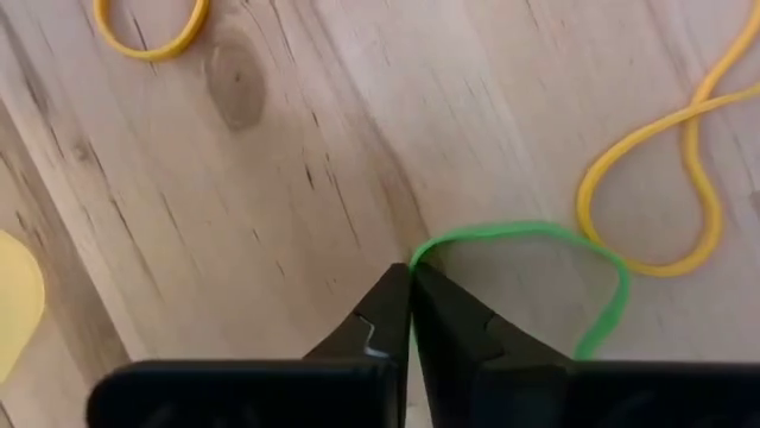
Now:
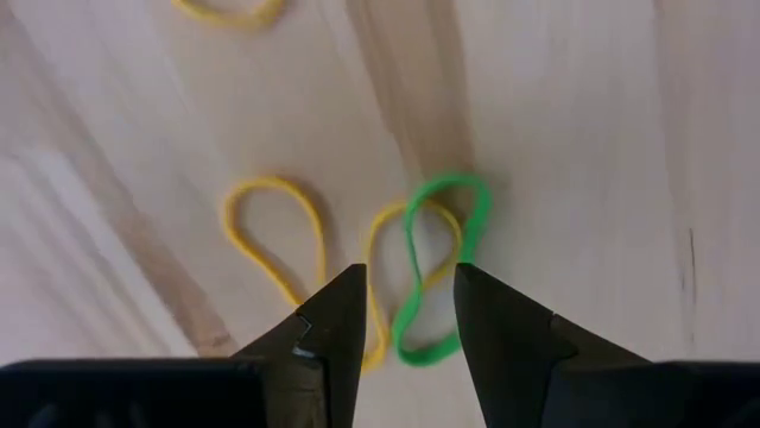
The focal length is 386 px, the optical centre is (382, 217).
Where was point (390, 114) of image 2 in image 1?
out of view
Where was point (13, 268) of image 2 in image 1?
out of view
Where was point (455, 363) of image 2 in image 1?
out of view
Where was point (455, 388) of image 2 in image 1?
out of view
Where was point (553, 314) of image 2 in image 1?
on the gripper
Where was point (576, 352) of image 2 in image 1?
on the gripper
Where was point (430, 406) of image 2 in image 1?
out of view
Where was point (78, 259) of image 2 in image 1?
out of view
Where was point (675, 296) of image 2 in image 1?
out of view
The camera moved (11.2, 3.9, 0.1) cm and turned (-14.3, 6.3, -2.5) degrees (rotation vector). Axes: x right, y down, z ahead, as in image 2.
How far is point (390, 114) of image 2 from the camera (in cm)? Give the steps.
Same point in image 1: out of view, so can't triangulate
Estimated depth ≈ 11.7 cm
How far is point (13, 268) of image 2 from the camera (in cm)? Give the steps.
Same point in image 1: out of view, so can't triangulate
Estimated depth ≈ 12.9 cm
